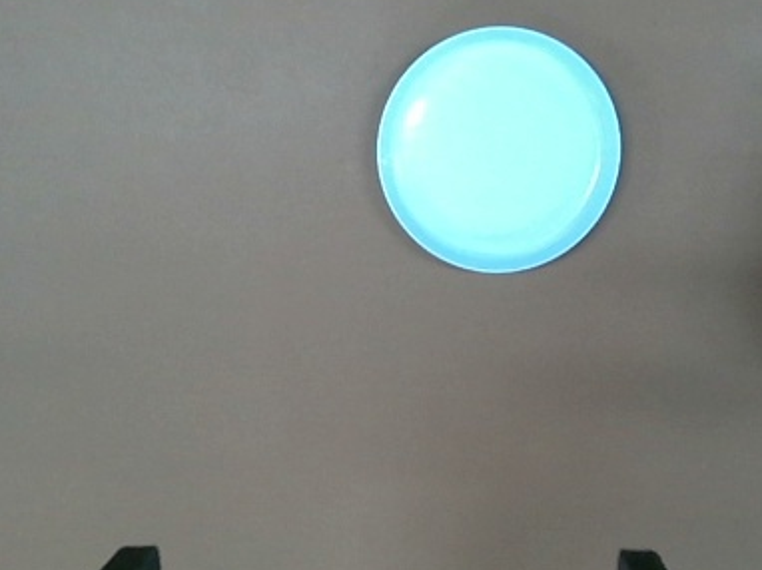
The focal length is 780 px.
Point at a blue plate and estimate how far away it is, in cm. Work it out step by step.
Position in the image: (499, 132)
Endpoints: (412, 236), (585, 63)
Span in pixels = √((585 − 412)² + (236 − 63)²) = 245 px
Physical span ≈ 18.6 cm
Distance = focal length × physical span / span in pixels = 780 × 18.6 / 245 = 59.2 cm
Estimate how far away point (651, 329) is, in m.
0.628
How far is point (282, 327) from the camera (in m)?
0.646
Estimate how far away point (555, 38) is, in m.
0.593
